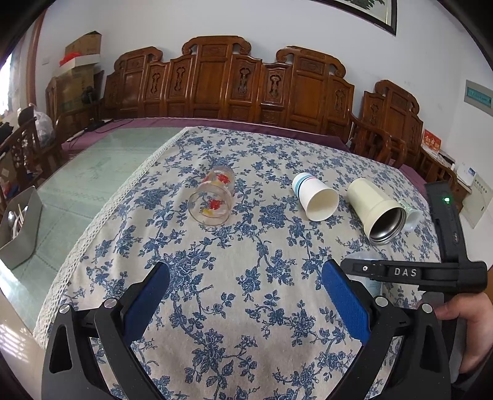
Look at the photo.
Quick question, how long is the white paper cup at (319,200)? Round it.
approximately 4 inches
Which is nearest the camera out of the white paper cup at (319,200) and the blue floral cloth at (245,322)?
the blue floral cloth
